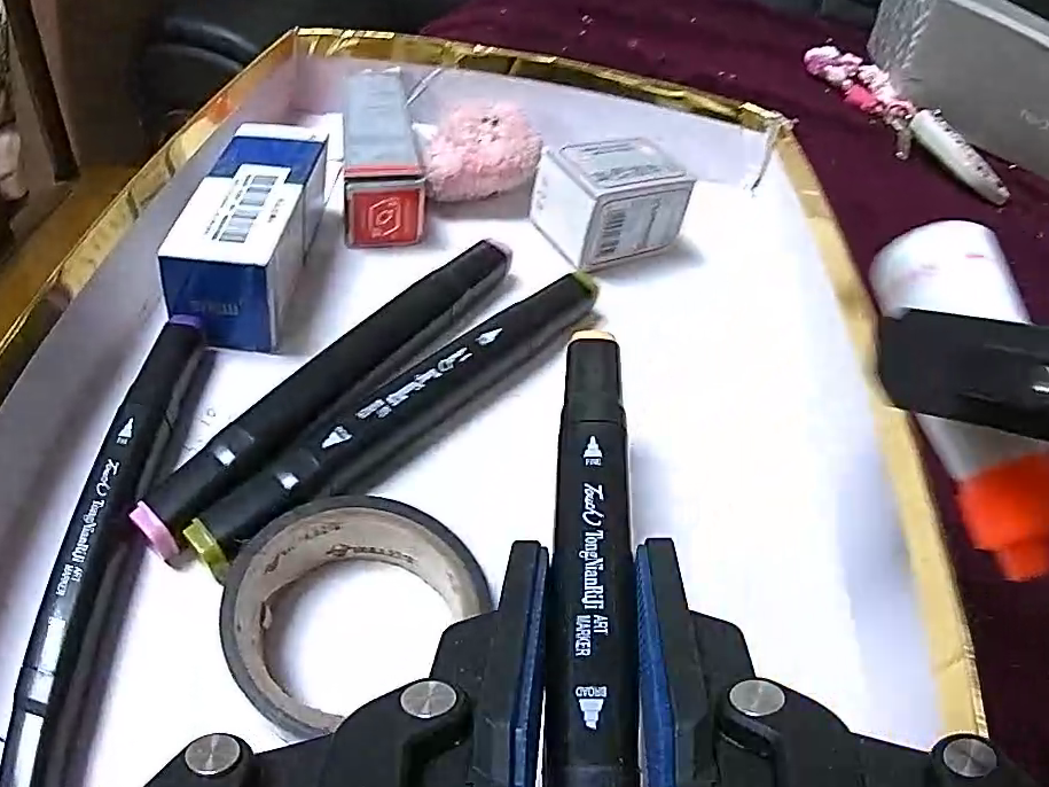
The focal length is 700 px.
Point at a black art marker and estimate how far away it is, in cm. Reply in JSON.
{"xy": [360, 441], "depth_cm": 16.3}
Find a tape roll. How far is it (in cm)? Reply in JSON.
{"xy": [347, 529], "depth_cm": 14.6}
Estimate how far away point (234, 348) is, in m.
0.19
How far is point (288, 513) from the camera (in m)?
0.14
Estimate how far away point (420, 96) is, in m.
0.28
